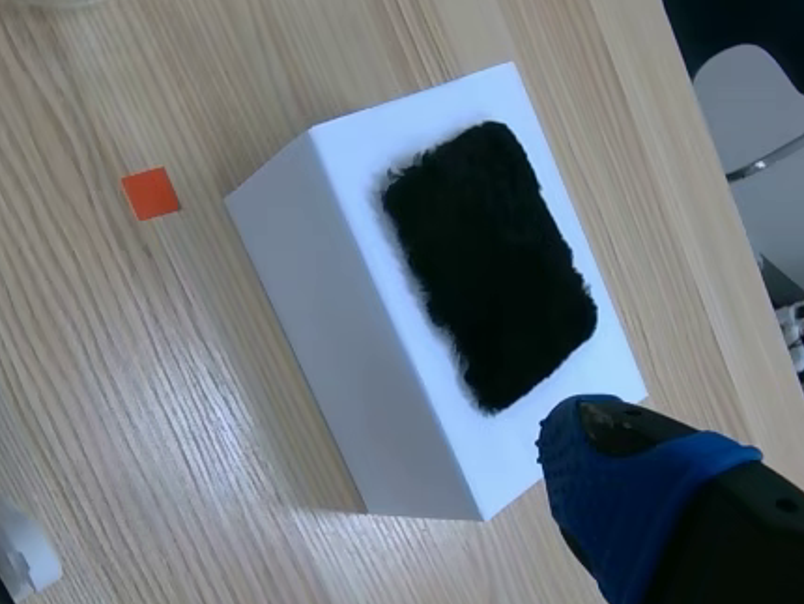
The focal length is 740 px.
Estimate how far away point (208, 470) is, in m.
0.302
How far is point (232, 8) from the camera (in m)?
0.324
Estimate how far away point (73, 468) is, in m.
0.276
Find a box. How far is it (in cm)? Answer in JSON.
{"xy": [423, 455], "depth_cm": 27.8}
